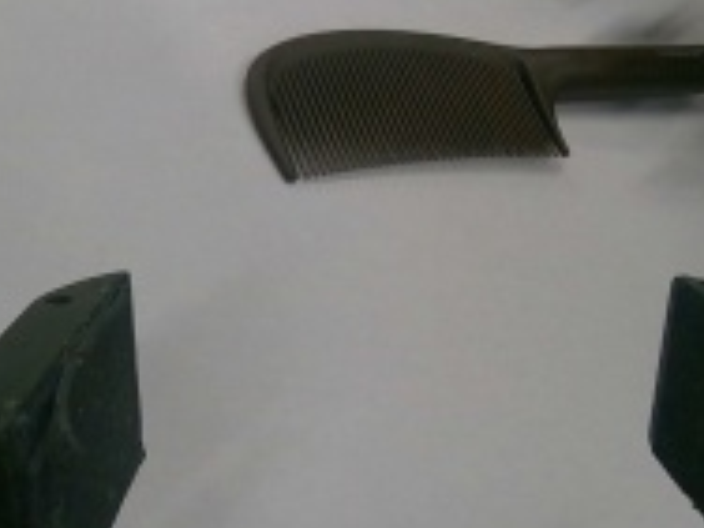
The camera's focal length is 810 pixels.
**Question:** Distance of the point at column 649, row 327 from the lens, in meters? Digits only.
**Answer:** 0.247

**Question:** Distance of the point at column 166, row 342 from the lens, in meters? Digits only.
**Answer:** 0.176

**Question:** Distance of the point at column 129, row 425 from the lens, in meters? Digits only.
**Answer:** 0.100

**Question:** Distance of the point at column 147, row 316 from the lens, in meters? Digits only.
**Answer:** 0.178

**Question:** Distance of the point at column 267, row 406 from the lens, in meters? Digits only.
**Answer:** 0.177

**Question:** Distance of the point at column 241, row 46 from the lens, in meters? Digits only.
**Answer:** 0.244

